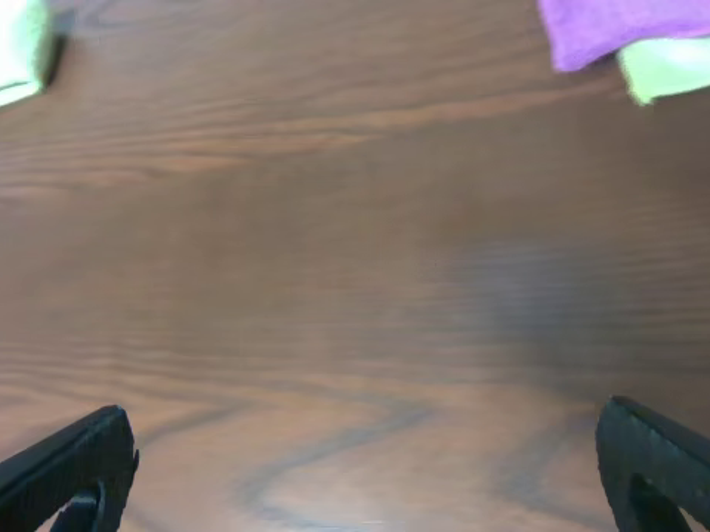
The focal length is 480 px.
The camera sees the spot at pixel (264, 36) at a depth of 41.5 cm.
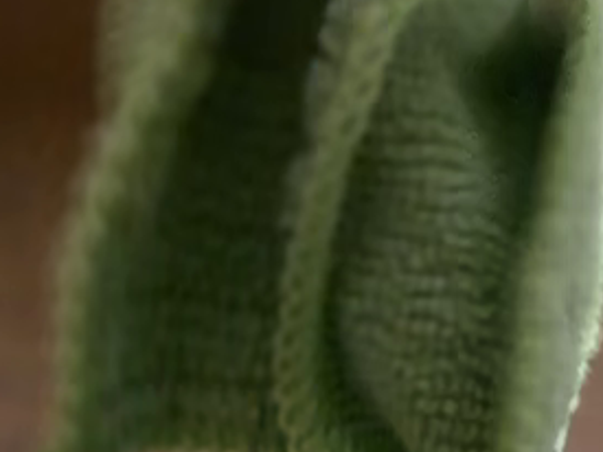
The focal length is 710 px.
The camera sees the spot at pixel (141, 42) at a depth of 13.8 cm.
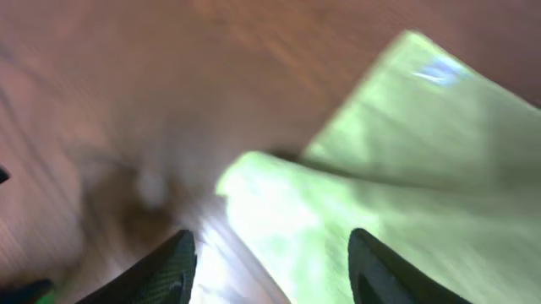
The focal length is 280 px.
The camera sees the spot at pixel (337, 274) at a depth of 24.0 cm.
